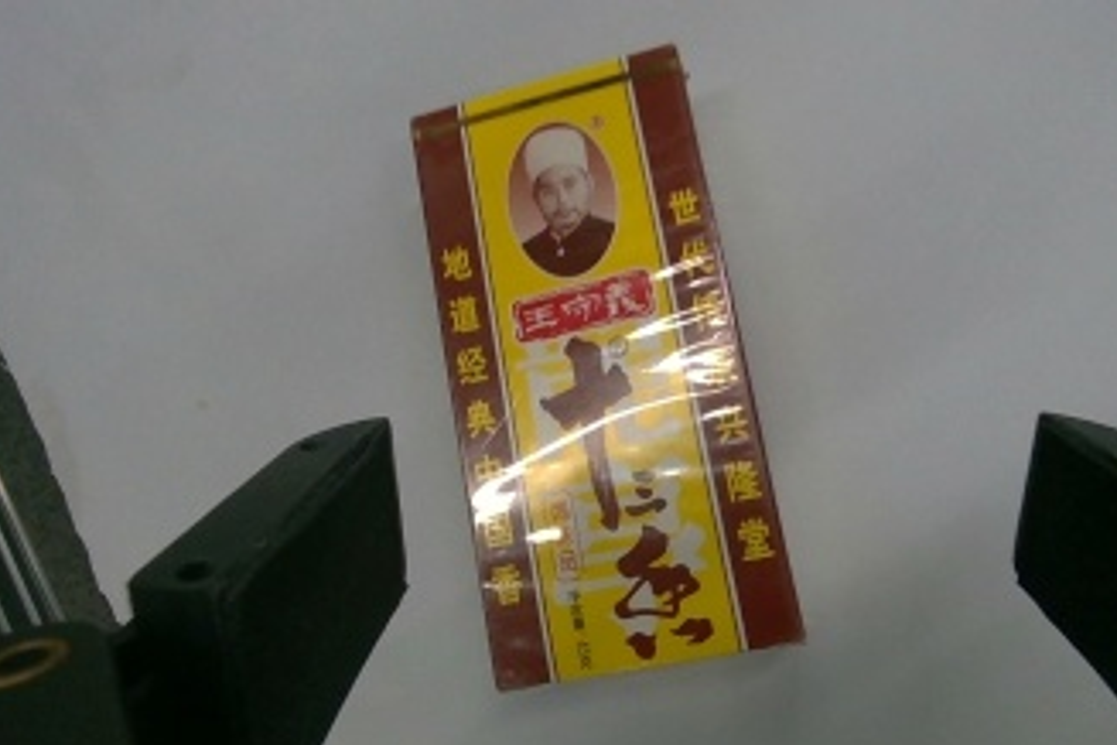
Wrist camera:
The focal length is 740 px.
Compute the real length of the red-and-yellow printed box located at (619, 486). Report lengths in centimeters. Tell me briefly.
Measured along its longest side, the red-and-yellow printed box located at (619, 486) is about 11.9 centimeters.
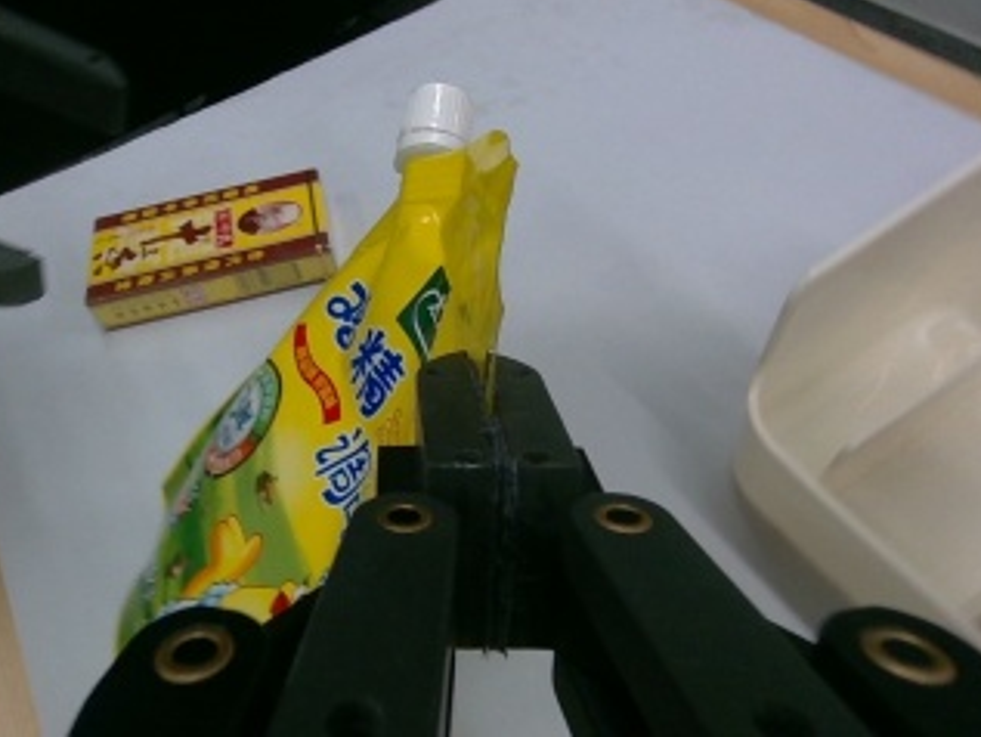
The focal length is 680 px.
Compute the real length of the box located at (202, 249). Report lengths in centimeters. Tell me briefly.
Measured along its longest side, the box located at (202, 249) is about 11.9 centimeters.
